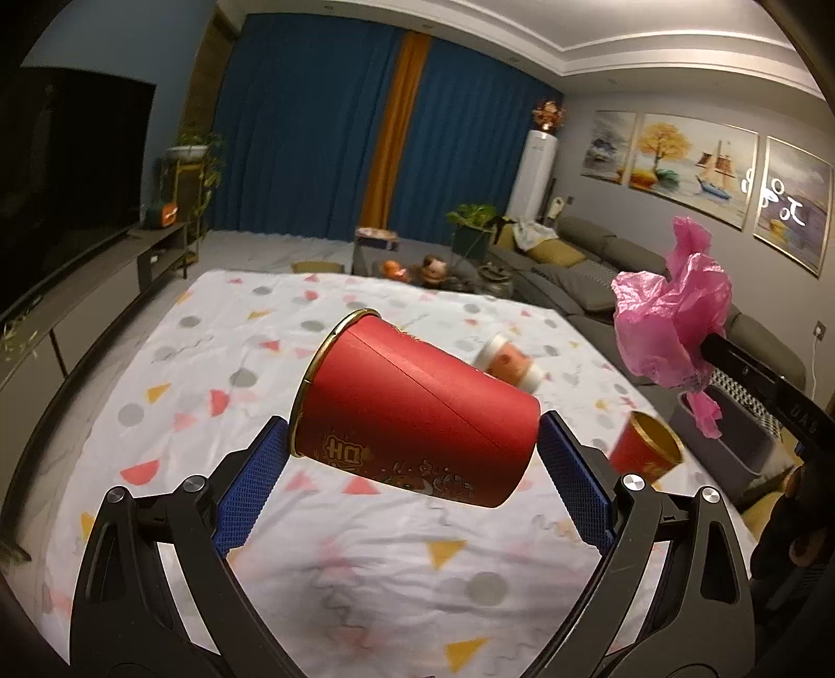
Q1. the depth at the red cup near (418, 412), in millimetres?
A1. 102 millimetres.

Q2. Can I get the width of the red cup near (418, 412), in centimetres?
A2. 5.4 centimetres.

